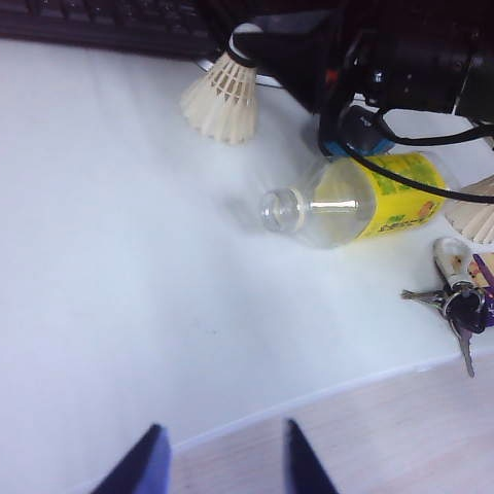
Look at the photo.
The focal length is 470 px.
Which way should the black keyboard @ (x=171, y=28) slide to get farther from the centre of the photo, left or right? Left
Cropping away the half of the image without the bottle @ (x=347, y=203), which half would be kept, left or right? Right
